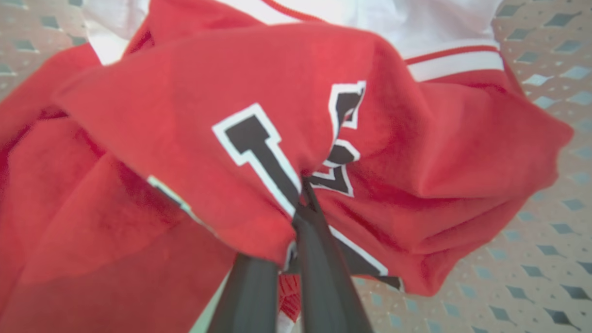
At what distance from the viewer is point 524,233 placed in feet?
0.337

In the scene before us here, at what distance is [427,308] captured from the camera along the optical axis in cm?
11.2

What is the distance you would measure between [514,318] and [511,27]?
0.124 meters

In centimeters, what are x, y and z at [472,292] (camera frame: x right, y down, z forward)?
(7.9, 5.6, 10.4)

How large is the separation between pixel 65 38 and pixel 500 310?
0.220m

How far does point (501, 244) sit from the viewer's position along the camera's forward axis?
10.7cm

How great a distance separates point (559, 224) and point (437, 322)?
6.7 cm

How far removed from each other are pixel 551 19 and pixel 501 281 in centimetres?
11.1

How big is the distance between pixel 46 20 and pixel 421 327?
20.9 cm

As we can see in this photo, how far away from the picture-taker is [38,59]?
0.316 feet

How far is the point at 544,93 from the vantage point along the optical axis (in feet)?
0.343

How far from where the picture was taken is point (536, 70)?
103 mm

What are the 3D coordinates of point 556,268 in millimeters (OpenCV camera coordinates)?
(102, 40, 88)

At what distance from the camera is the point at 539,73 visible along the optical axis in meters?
0.103

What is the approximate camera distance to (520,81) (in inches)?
4.28

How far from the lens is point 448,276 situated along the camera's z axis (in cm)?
11.4

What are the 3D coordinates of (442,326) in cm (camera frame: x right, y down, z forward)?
(6.5, 7.1, 10.3)
